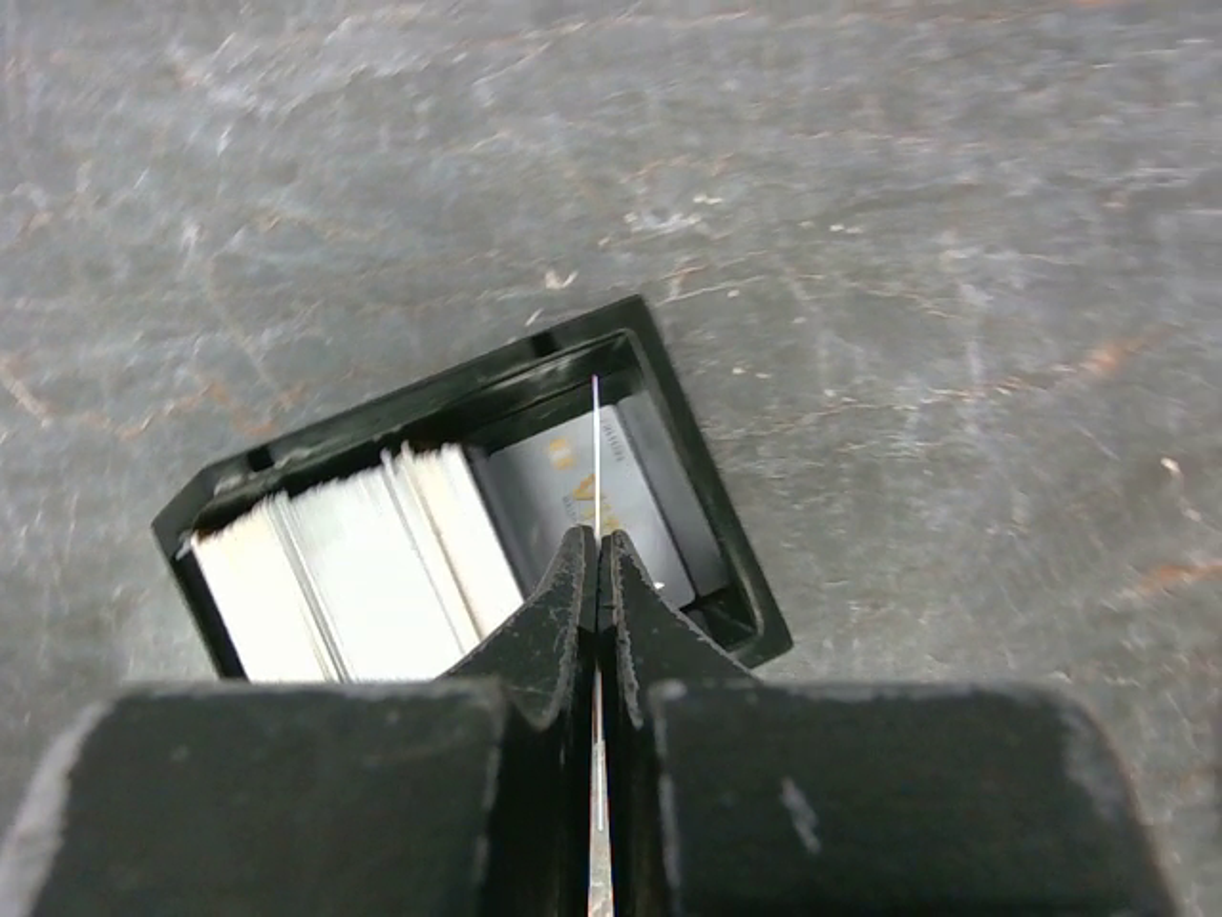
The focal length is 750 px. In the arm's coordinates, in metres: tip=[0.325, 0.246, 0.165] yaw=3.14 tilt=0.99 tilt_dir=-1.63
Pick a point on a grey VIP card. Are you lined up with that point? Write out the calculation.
Grey VIP card: pixel (541, 478)
Spot straight below the gripper: (567, 543)
Offset right in the picture: about -0.010 m
Offset up in the picture: about 0.026 m
Picture right, in the arm's axes = (cos(yaw), sin(yaw)) = (cos(3.14), sin(3.14)) = (-1.000, 0.002)
Picture up, in the arm's axes = (-sin(yaw), cos(yaw)) = (-0.002, -1.000)
Move = offset right * picture right + offset up * picture up = -0.010 * (-1.000, 0.002) + 0.026 * (-0.002, -1.000) = (0.010, -0.026) m
Goal = tip + move = (0.325, 0.246) + (0.010, -0.026) = (0.335, 0.220) m
Distance to move = sqrt(0.010^2 + (-0.026)^2) = 0.028 m
Lined up (within 0.02 m)? 0.028 >= 0.02, so no
